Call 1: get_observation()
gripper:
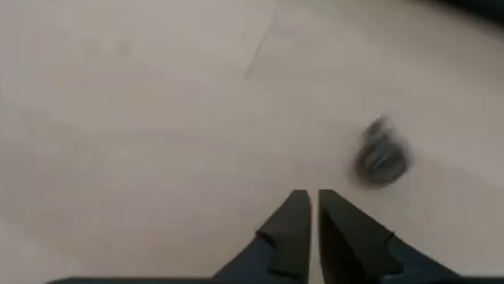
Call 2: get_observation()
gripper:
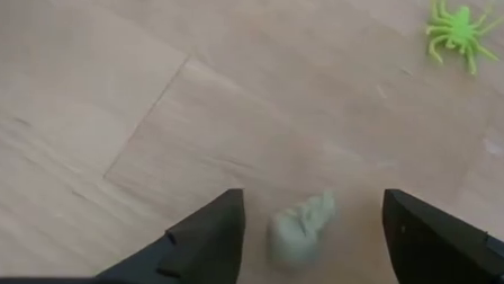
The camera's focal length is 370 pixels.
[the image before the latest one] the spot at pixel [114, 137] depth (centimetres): 16.2
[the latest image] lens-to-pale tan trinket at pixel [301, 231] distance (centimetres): 11.2
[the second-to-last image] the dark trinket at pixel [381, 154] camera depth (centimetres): 14.9
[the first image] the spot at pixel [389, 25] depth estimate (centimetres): 16.1
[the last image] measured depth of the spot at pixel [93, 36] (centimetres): 12.3
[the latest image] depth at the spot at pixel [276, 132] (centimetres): 11.9
